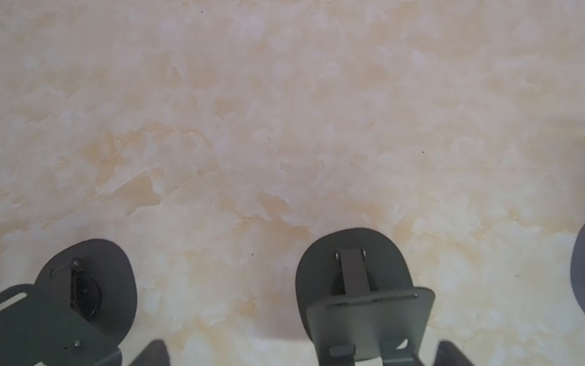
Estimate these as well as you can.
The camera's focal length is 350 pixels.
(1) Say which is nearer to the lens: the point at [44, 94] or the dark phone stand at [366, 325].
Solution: dark phone stand at [366, 325]
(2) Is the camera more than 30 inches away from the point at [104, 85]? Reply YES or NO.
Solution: NO
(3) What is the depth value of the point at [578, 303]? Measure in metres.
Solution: 0.237
